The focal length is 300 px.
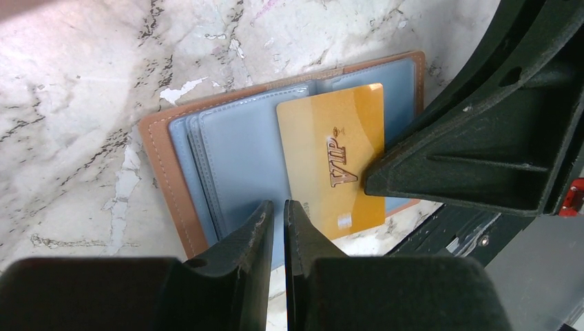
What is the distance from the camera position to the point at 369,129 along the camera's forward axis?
0.155 meters

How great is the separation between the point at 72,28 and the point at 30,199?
0.065m

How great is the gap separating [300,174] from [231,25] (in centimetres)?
7.6

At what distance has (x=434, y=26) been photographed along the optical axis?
183 millimetres

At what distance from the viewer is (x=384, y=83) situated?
0.538ft

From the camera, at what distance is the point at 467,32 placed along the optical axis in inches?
7.84

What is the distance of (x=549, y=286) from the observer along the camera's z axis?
1.517ft

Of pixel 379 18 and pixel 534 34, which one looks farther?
pixel 379 18

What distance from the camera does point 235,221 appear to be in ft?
0.481

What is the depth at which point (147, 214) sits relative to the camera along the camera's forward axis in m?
0.134

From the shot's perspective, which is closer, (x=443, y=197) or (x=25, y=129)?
(x=25, y=129)

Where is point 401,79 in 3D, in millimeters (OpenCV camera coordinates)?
(60, -51, 169)

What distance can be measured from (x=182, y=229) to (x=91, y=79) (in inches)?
2.80

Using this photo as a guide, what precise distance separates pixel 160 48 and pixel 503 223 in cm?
34.9

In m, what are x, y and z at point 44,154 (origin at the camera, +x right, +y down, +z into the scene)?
(-0.093, -0.006, 0.109)

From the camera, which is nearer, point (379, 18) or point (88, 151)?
point (88, 151)

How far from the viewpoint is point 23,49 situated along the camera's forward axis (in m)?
0.098

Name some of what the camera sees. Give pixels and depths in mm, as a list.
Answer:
- gold credit card marked VIP (334, 162): 157 mm
